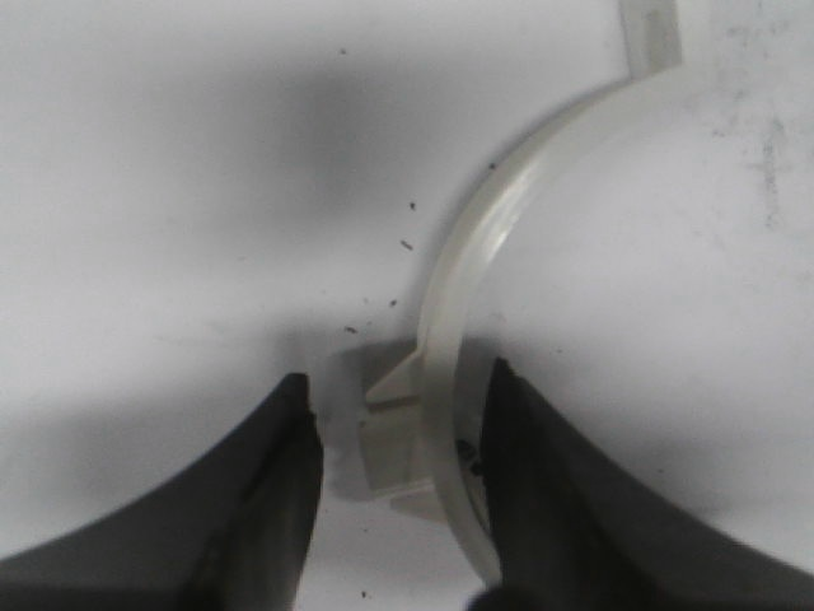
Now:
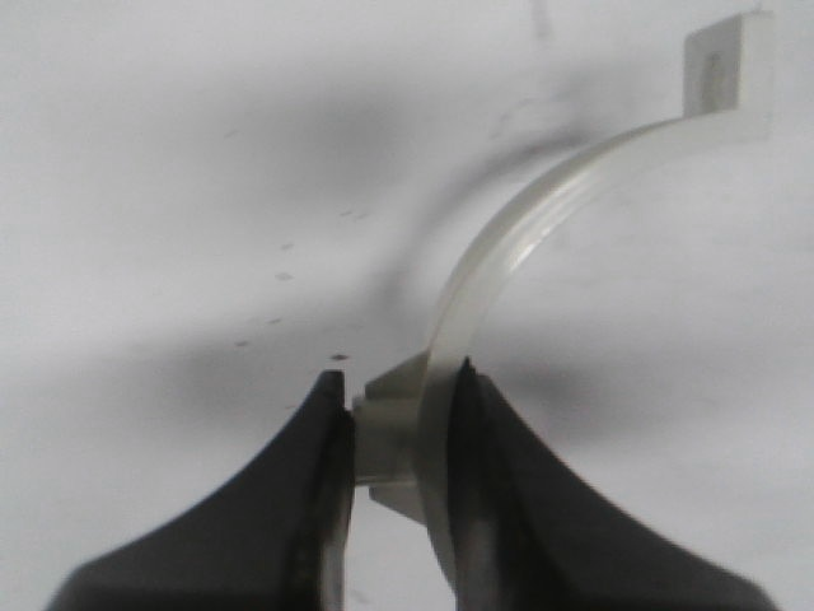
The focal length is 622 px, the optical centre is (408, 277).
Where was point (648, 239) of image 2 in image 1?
out of view
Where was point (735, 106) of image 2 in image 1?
moved
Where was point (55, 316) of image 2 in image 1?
[131, 271]
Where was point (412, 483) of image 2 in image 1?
moved
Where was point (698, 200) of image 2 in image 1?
out of view
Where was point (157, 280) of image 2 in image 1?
[267, 233]
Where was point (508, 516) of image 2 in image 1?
on the gripper
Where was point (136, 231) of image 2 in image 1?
[247, 165]
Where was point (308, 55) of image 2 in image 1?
out of view
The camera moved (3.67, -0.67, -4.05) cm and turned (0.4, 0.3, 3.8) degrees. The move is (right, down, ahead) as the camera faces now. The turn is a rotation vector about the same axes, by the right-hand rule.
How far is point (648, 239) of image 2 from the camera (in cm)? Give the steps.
Match in image 1: out of view, so can't triangulate
Depth by eye ≈ 17.2 cm
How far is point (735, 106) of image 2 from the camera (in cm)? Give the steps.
Match in image 1: it moved, so can't triangulate
Depth by eye ≈ 11.6 cm
